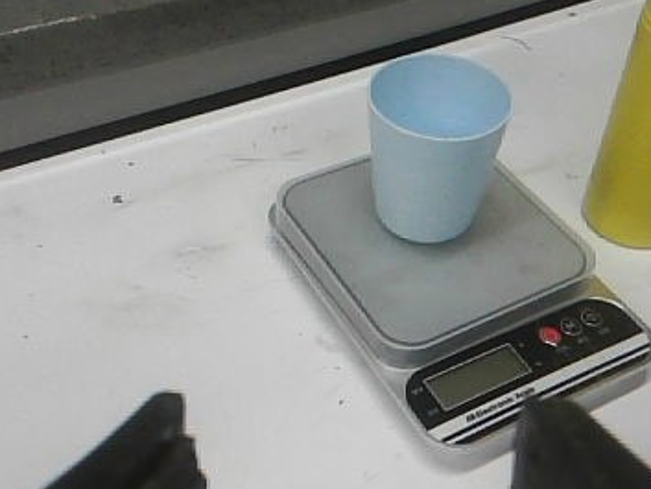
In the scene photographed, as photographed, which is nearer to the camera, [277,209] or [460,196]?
[460,196]

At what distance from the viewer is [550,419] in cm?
10.8

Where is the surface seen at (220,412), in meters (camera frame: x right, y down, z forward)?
(-0.053, 0.086, 0.464)

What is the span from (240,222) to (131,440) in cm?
46.9

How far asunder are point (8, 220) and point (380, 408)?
0.262 meters

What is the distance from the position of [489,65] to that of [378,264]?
282mm

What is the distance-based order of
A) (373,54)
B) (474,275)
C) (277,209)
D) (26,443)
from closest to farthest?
(26,443) < (474,275) < (277,209) < (373,54)

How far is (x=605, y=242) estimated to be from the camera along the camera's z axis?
0.562 m

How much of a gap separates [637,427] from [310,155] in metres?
0.280

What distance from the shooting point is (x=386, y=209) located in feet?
1.620

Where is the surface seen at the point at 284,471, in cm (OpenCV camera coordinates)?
(-2.0, 11.0, 43.9)

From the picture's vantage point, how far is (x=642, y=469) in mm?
93

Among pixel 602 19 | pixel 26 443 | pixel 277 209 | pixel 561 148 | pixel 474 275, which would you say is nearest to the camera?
pixel 26 443

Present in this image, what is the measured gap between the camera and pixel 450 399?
44.5 centimetres

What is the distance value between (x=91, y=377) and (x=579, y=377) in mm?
253

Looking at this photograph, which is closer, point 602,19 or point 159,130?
point 159,130

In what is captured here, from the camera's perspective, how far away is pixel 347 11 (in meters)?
0.654

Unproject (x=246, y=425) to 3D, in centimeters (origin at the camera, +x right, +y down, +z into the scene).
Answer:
(-4.0, 9.1, 45.8)

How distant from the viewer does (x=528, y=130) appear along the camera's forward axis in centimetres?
64.7

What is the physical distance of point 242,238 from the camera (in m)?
0.557

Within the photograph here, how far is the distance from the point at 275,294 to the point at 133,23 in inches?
7.68

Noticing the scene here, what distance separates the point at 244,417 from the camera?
0.462m

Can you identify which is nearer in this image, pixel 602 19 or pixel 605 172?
pixel 605 172
